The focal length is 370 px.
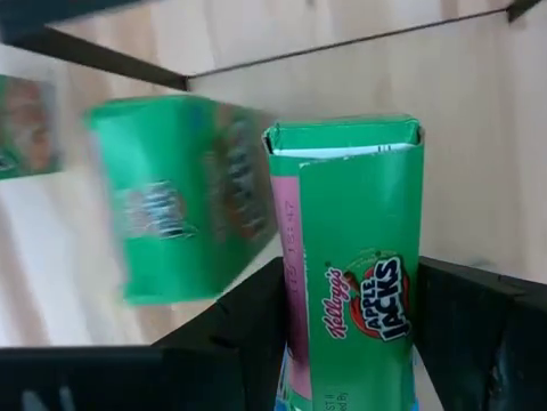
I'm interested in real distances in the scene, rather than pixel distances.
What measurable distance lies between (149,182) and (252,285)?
63mm

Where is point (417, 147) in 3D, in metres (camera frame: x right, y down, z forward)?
(0.030, -0.012, 0.075)

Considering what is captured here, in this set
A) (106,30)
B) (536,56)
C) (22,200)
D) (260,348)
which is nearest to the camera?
(260,348)

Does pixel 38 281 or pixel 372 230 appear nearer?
pixel 372 230

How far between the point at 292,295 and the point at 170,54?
26.6cm

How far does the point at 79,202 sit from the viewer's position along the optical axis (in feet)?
1.10

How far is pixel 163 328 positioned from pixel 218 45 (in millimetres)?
244

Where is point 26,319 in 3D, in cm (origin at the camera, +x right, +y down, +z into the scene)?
(-23.3, 10.8, 37.1)

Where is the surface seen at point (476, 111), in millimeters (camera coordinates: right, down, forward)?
(146, -67, 251)

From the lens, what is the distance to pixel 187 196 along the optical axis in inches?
5.15

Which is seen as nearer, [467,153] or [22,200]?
[467,153]

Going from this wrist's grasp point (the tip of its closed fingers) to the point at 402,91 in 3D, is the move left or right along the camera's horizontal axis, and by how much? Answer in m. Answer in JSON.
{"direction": "right", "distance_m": 0.072}

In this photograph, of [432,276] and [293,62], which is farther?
[293,62]

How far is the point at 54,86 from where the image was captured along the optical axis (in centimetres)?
32.1

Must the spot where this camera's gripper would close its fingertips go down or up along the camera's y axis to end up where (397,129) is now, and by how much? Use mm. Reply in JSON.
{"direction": "up", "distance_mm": 36}

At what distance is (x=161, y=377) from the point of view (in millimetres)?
36

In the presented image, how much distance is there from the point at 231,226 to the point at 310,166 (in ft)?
0.28

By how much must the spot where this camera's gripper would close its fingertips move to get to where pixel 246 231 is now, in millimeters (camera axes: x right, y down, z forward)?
(-33, -8, 64)

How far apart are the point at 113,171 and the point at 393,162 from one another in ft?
0.31

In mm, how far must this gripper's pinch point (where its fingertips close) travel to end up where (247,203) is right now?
78

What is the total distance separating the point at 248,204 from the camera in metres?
0.18

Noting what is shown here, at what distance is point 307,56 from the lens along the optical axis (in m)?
0.27

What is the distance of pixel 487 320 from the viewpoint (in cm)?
5.9

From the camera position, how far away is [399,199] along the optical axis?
0.247ft

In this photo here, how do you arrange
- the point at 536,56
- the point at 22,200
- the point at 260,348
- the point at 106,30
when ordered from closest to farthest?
the point at 260,348 → the point at 536,56 → the point at 106,30 → the point at 22,200

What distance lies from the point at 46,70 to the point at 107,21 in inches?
2.69

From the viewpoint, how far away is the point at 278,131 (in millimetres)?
80
